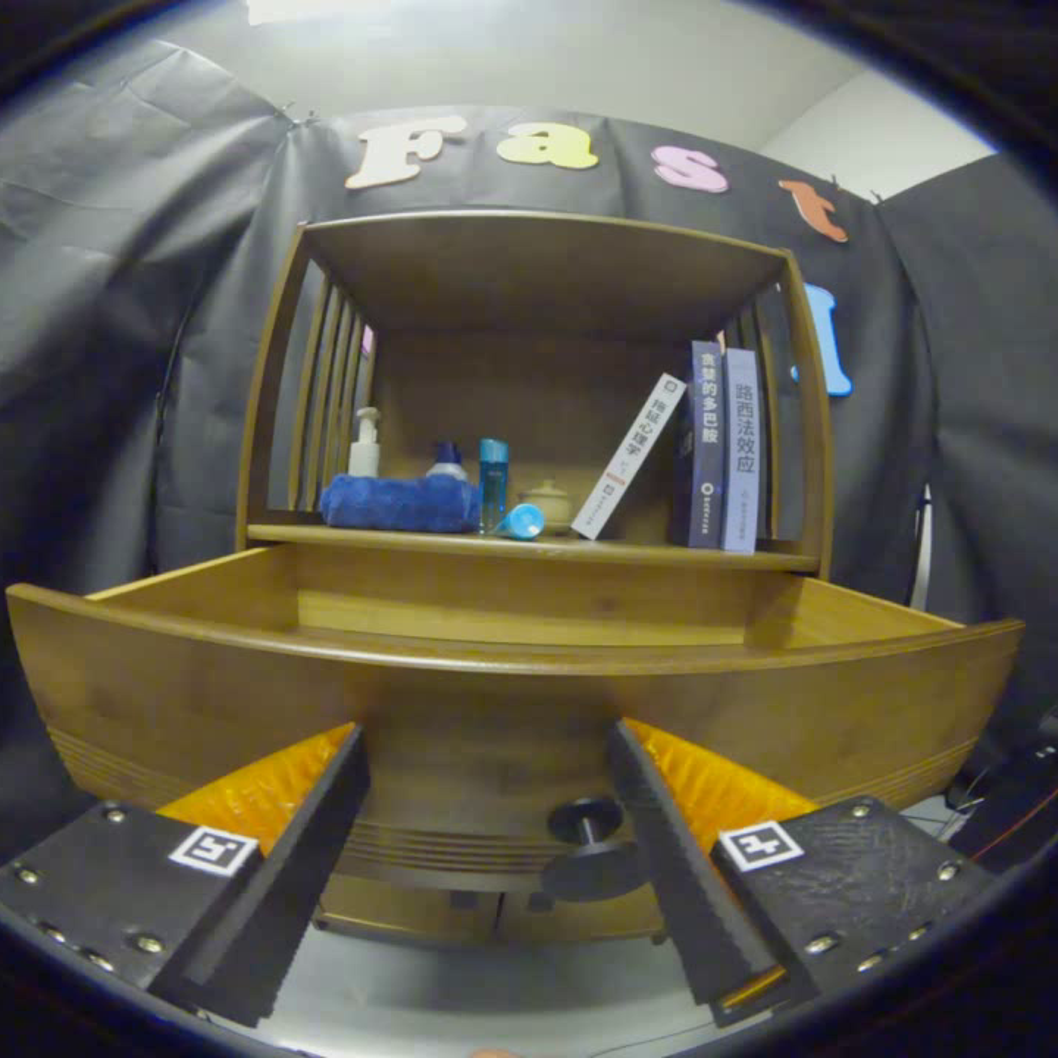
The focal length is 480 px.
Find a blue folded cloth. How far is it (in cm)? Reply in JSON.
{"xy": [400, 503], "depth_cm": 48.1}
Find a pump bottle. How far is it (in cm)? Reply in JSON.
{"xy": [365, 440], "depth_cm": 64.4}
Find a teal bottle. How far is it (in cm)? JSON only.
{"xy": [494, 482], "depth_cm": 64.8}
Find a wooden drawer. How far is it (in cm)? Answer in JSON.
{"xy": [206, 691], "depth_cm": 13.9}
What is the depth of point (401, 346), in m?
0.718
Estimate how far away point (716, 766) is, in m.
0.106
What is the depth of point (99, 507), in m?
0.548
